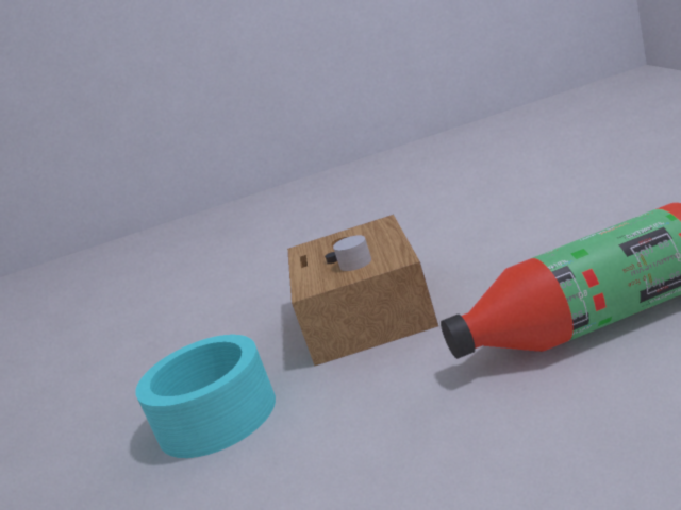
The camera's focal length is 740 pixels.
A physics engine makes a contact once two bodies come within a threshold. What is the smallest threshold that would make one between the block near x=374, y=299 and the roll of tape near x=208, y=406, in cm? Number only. 4.1
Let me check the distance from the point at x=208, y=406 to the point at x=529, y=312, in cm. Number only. 23.9
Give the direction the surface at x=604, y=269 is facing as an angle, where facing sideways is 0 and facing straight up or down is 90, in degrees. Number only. 38
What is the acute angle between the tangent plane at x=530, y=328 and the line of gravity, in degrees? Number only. 1
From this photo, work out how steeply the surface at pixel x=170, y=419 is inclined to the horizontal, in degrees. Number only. 90
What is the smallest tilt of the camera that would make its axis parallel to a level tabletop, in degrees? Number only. 20
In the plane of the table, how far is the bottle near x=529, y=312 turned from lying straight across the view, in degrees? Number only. 14
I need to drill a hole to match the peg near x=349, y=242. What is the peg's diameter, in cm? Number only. 2.8
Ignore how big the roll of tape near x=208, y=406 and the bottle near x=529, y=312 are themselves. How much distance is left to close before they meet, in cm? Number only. 14.4
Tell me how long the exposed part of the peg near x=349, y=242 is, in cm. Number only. 2.0
